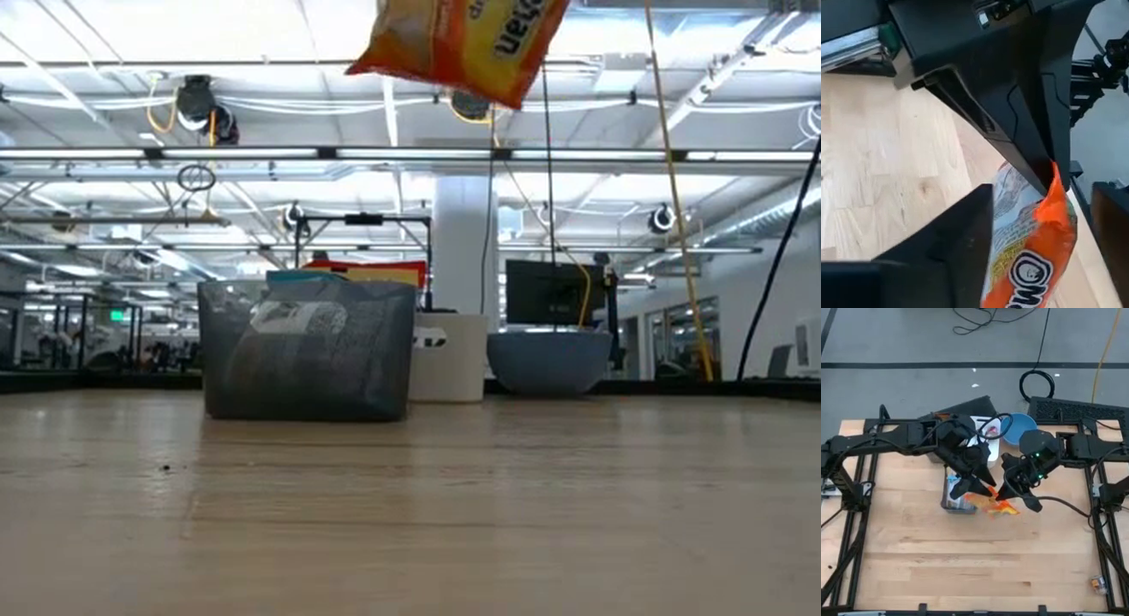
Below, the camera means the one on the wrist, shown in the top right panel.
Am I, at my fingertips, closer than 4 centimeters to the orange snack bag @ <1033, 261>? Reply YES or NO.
YES.
